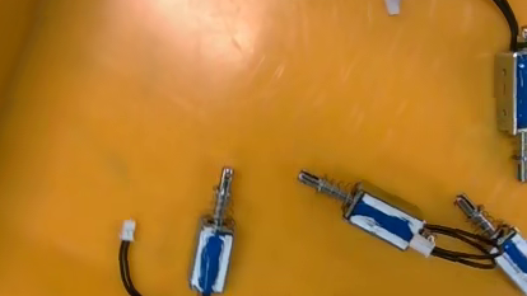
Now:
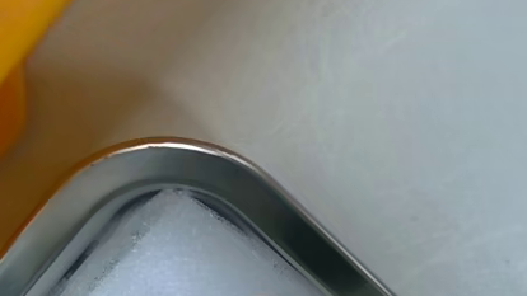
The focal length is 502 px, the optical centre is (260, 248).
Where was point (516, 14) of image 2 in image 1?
out of view
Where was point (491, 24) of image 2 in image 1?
out of view
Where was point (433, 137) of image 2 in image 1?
out of view
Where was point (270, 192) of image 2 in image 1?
out of view
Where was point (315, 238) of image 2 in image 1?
out of view
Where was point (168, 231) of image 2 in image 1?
out of view
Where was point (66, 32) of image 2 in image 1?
out of view
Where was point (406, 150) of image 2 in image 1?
out of view
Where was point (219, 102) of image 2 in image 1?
out of view
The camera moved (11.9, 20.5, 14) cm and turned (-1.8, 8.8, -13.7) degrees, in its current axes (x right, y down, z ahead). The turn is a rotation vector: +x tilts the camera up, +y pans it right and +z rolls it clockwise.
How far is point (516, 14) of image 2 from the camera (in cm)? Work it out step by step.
Same point in image 1: out of view, so can't triangulate
Depth by eye ≈ 14.4 cm
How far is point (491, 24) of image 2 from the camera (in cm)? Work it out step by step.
Same point in image 1: out of view, so can't triangulate
Depth by eye ≈ 14.4 cm
